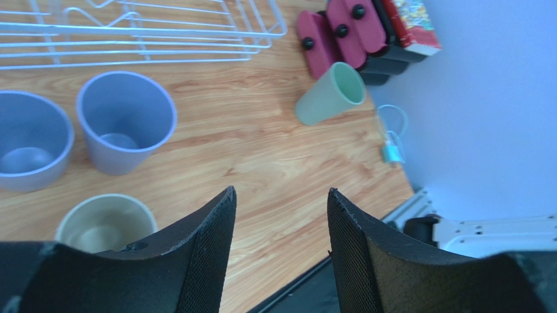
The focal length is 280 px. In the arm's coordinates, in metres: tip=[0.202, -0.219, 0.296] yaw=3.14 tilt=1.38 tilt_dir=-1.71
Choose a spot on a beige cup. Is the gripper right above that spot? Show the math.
Beige cup: at (105, 225)
Going straight down, the gripper lands at: (152, 254)
Error right in the image ≈ -0.062 m
Error up in the image ≈ 0.027 m
Image right, in the arm's axes = (cos(yaw), sin(yaw)) = (cos(3.14), sin(3.14)) = (-1.000, 0.002)
Image up, in the arm's axes = (-sin(yaw), cos(yaw)) = (-0.002, -1.000)
Move = error right * image right + error up * image up = -0.062 * (-1.000, 0.002) + 0.027 * (-0.002, -1.000) = (0.062, -0.027) m
Goal = tip + move = (0.202, -0.219) + (0.062, -0.027) = (0.264, -0.246) m
Length of the move = sqrt(0.062^2 + (-0.027)^2) = 0.068 m
Lined up (within 0.02 m)? 0.068 >= 0.02, so no
